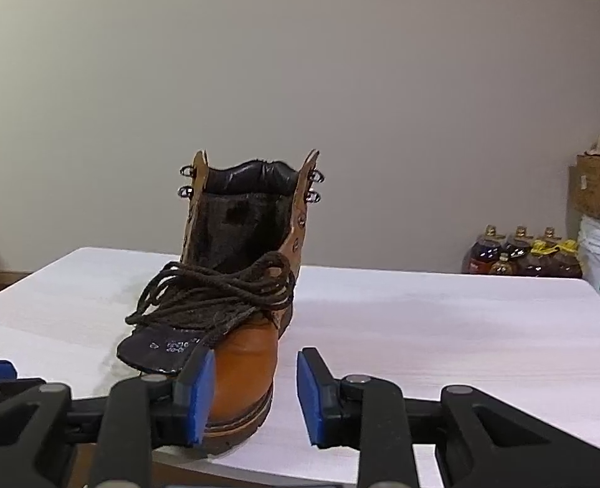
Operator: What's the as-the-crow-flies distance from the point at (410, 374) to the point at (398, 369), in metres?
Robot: The distance is about 0.011m.
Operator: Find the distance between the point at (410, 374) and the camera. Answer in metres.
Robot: Approximately 0.367m.
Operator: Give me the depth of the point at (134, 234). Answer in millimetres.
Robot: Somewhere near 1945mm.
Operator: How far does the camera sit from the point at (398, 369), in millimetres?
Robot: Roughly 373mm from the viewpoint.
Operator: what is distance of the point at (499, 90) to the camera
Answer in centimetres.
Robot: Its depth is about 183.2cm.
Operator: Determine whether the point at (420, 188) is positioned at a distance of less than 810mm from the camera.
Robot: No.
